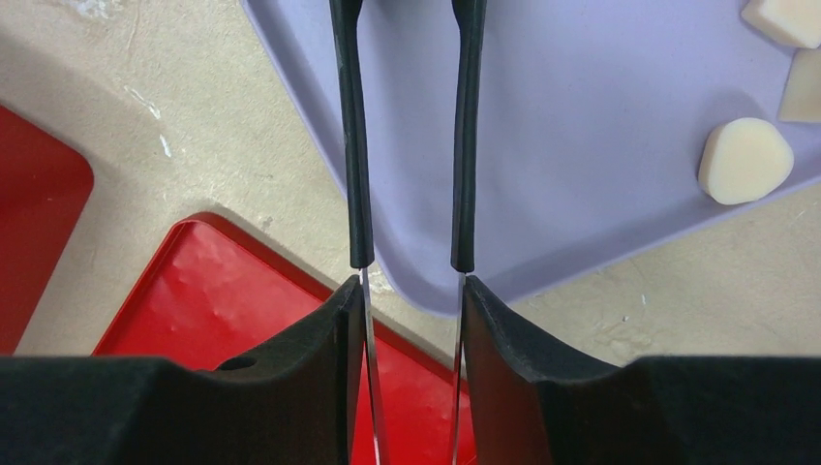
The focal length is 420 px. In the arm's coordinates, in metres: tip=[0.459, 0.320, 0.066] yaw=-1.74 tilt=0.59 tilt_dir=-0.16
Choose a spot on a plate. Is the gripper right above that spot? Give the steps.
Plate: pixel (582, 117)
Where the gripper would land: (415, 243)
Offset right in the image ~ 0.070 m
Offset up in the image ~ 0.056 m
Image right, in the arm's axes = (cos(yaw), sin(yaw)) = (cos(-1.74), sin(-1.74)) = (-0.168, -0.986)
Image up, in the arm's axes = (-sin(yaw), cos(yaw)) = (0.986, -0.168)
Move = offset right * image right + offset up * image up = 0.070 * (-0.168, -0.986) + 0.056 * (0.986, -0.168) = (0.043, -0.078) m
Goal = tip + move = (0.459, 0.320) + (0.043, -0.078) = (0.502, 0.242) m
Distance to move = sqrt(0.043**2 + (-0.078)**2) = 0.089 m
Lined up (within 0.02 m)? 0.089 >= 0.02, so no
